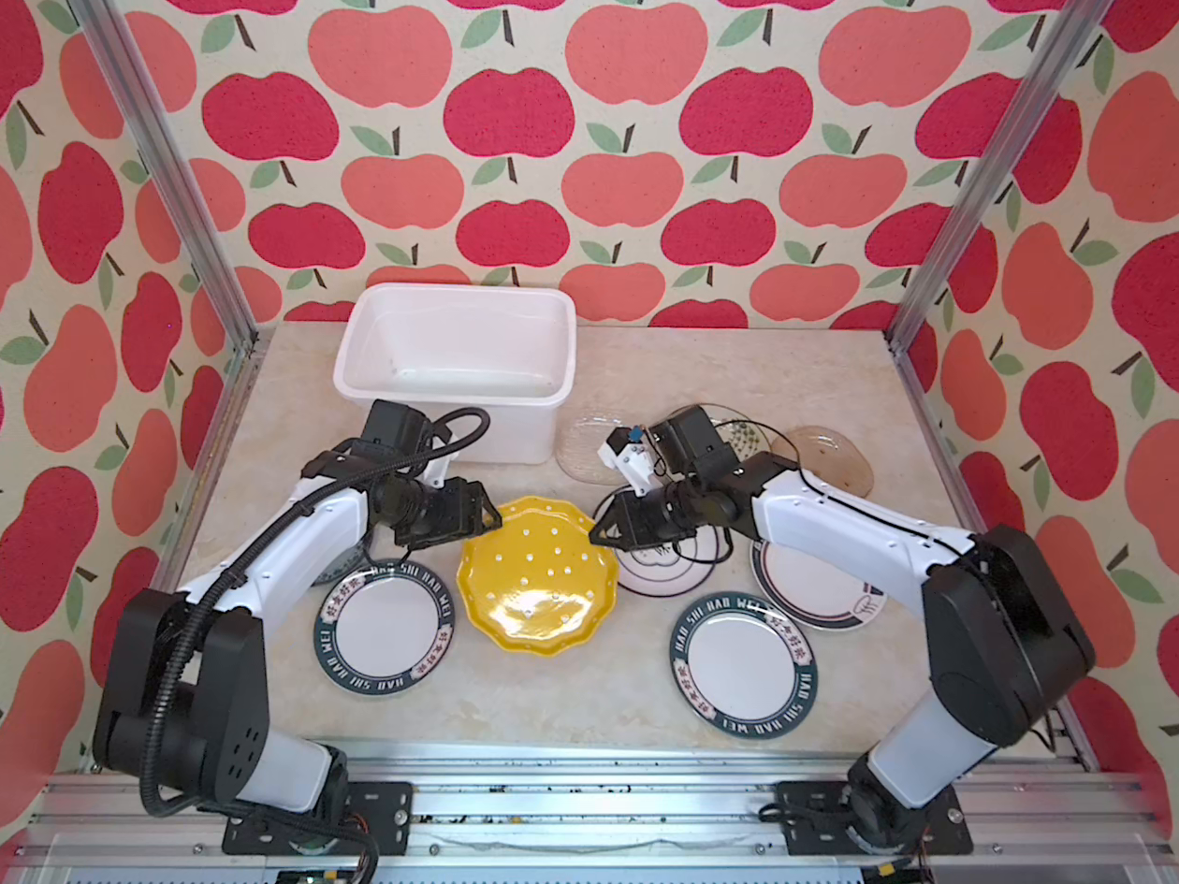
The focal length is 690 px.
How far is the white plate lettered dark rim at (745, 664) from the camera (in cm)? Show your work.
Actual size ≈ 18.0 cm
Edges: (696, 713), (794, 615)
Size in pixels = √((794 - 696)² + (713 - 615)²) = 139 px
Distance = focal length × actual size / size in pixels = 690 × 18.0 / 139 = 89.4 cm
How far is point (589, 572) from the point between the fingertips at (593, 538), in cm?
4.4
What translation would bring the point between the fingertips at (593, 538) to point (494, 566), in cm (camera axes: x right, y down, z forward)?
-12.4, 2.9, -2.7
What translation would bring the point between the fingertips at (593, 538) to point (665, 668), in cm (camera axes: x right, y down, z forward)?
8.9, 15.9, -1.4
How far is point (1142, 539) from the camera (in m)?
0.763
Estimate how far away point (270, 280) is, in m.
1.188
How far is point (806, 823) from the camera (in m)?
0.748
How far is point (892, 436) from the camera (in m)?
1.090
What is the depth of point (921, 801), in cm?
61.7
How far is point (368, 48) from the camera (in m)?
0.901
